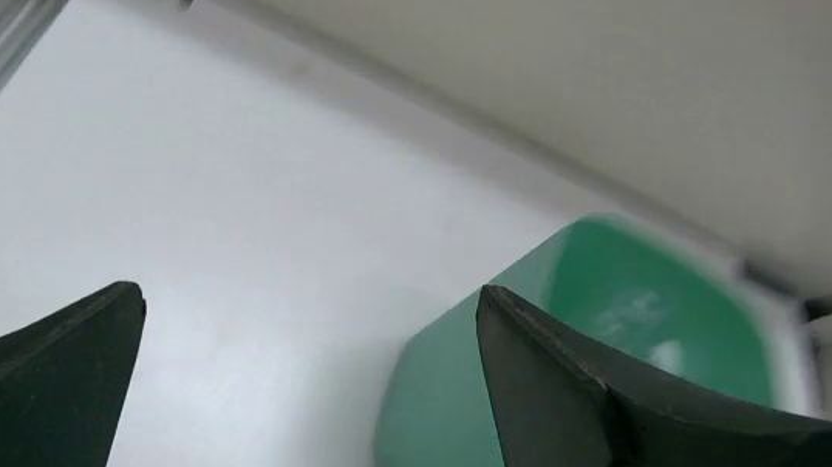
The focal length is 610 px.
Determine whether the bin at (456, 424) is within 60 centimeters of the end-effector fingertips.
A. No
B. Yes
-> B
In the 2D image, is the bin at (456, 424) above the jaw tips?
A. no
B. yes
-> A
